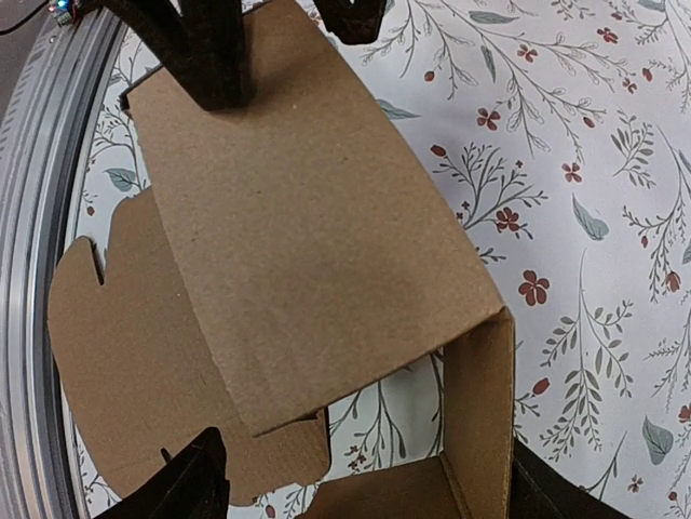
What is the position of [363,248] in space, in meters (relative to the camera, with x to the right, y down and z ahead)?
(0.003, -0.002, 0.074)

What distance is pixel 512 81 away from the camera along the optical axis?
7.26 inches

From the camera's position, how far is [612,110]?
173 millimetres

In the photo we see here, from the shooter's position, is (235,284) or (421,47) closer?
(235,284)

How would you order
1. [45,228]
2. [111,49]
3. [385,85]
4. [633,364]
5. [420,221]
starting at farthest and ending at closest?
[111,49] → [45,228] → [385,85] → [633,364] → [420,221]

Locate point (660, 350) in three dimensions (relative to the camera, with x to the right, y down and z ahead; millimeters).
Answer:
(170, 51, 145)

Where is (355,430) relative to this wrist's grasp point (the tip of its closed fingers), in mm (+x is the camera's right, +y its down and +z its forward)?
(3, 29, 68)

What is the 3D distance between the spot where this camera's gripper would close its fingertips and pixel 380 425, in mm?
73

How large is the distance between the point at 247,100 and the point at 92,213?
0.623 feet

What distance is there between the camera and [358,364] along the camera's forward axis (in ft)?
0.228

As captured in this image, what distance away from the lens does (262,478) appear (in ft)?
0.528

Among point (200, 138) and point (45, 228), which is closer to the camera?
point (200, 138)

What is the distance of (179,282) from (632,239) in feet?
0.808

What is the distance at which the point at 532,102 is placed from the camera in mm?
180

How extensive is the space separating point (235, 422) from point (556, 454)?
0.162 m

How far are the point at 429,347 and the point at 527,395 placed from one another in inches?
4.75

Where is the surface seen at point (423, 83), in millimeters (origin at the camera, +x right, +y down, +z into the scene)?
(43, -98, 191)

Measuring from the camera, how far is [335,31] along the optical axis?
0.118 m

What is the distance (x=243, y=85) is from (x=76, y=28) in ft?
1.200

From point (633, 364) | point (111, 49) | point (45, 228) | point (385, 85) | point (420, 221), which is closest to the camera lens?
point (420, 221)

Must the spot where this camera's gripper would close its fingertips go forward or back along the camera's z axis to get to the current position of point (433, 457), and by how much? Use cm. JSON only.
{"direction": "forward", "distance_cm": 5.4}

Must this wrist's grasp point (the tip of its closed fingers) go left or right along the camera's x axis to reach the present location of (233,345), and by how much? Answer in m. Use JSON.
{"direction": "left", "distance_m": 0.025}

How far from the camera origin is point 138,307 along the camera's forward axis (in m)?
0.184

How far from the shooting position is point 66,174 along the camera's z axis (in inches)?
8.86

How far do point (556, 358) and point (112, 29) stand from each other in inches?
16.58

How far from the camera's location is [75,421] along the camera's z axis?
177 mm

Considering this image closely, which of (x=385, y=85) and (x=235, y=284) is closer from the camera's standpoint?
(x=235, y=284)
